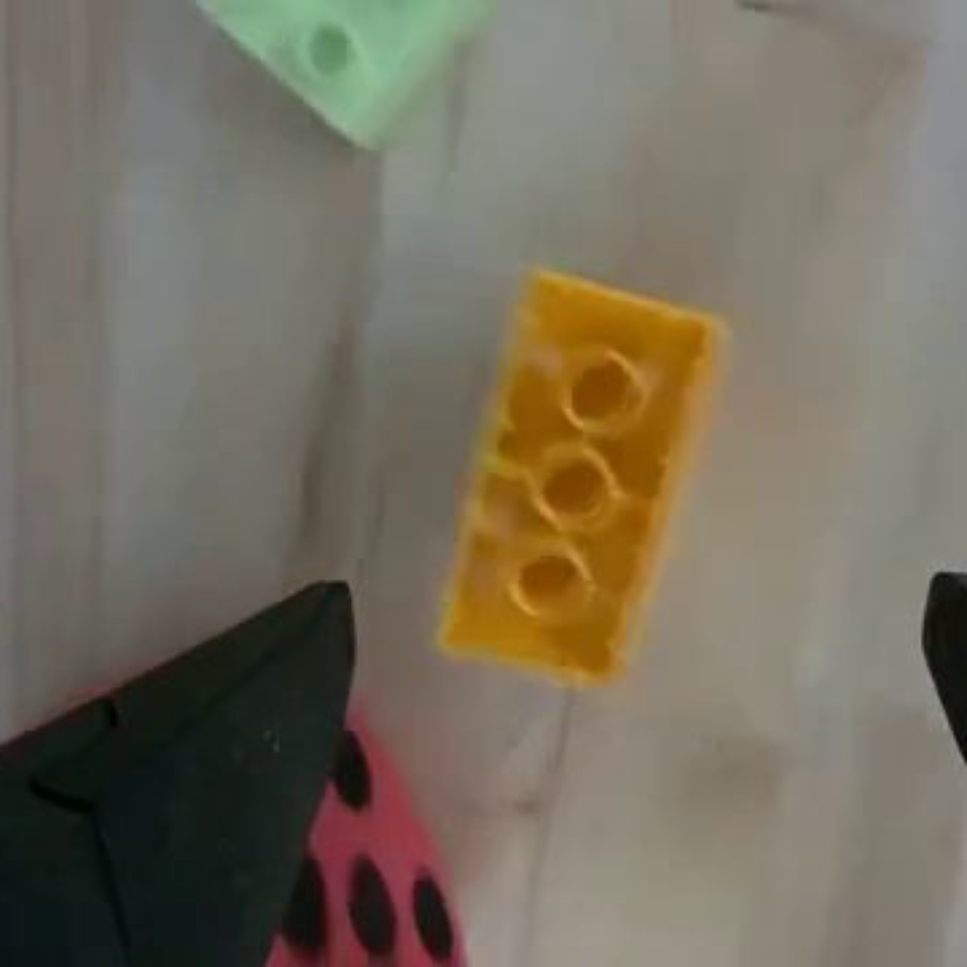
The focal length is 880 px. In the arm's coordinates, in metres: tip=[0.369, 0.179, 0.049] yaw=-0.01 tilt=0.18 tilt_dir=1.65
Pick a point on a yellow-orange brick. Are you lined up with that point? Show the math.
Yellow-orange brick: at (578, 479)
Where the gripper would land: (647, 555)
Gap right in the picture ≈ -0.011 m
Gap up in the picture ≈ 0.013 m
Picture right, in the arm's axes = (cos(yaw), sin(yaw)) = (cos(-0.01), sin(-0.01)) = (1.000, -0.010)
Picture up, in the arm's axes = (-sin(yaw), cos(yaw)) = (0.010, 1.000)
Move = gap right * picture right + gap up * picture up = -0.011 * (1.000, -0.010) + 0.013 * (0.010, 1.000) = (-0.011, 0.013) m
Goal = tip + move = (0.369, 0.179) + (-0.011, 0.013) = (0.358, 0.192) m
Length of the move = sqrt((-0.011)^2 + 0.013^2) = 0.017 m
Lined up (within 0.02 m)? 0.017 < 0.02, so yes
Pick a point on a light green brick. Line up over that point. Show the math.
Light green brick: at (345, 52)
Where the gripper would land: (647, 555)
Gap right in the picture ≈ -0.046 m
Gap up in the picture ≈ 0.077 m
Picture right, in the arm's axes = (cos(yaw), sin(yaw)) = (cos(-0.01), sin(-0.01)) = (1.000, -0.010)
Picture up, in the arm's axes = (-sin(yaw), cos(yaw)) = (0.010, 1.000)
Move = gap right * picture right + gap up * picture up = -0.046 * (1.000, -0.010) + 0.077 * (0.010, 1.000) = (-0.045, 0.077) m
Goal = tip + move = (0.369, 0.179) + (-0.045, 0.077) = (0.324, 0.256) m
Length of the move = sqrt((-0.045)^2 + 0.077^2) = 0.089 m
Lined up already (within 0.02 m)? 0.089 >= 0.02, so no
